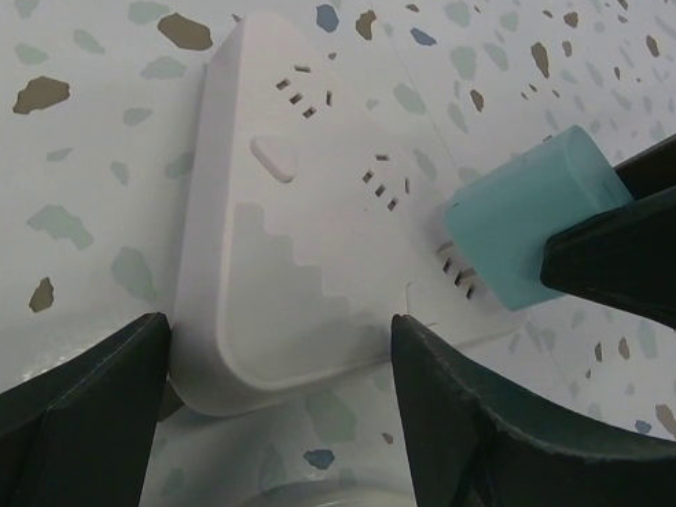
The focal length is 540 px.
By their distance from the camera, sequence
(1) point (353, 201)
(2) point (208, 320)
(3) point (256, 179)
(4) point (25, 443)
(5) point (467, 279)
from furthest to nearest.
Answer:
1. (5) point (467, 279)
2. (1) point (353, 201)
3. (3) point (256, 179)
4. (2) point (208, 320)
5. (4) point (25, 443)

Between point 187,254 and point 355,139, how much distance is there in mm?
73

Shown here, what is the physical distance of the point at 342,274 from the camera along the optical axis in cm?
15.6

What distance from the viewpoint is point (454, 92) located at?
27.2cm

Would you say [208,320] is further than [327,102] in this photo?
No

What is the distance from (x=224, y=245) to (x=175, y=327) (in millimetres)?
25

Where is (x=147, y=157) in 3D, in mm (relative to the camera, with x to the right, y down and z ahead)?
(-66, -33, 181)

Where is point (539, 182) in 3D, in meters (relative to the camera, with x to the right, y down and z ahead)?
(0.053, -0.019, 0.144)

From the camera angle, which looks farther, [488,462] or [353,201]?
[353,201]

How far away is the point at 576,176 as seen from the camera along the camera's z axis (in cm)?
13.9

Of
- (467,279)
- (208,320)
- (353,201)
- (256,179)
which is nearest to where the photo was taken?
(208,320)

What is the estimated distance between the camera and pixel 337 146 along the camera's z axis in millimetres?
177

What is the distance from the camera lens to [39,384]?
0.09 m

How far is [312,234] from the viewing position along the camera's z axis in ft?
0.51

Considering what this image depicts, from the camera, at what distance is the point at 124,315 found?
0.535 feet

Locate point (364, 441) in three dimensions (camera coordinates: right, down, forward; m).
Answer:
(0.009, 0.067, 0.192)

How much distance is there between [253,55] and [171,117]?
0.04m

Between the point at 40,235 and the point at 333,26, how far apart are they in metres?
0.16

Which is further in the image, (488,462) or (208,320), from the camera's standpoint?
(208,320)

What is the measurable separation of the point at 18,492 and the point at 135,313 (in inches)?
3.93

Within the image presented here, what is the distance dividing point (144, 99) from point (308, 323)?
0.11 meters

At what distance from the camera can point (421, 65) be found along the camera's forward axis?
26.6cm

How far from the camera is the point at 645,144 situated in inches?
13.85
